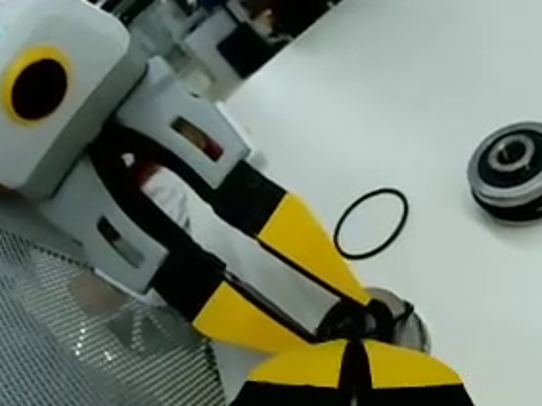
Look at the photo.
the spot at (282,200) depth	5.6 inches
lens-to-spot at (203,135) distance	6.0 inches
lens-to-spot at (261,41) distance	127.2 inches
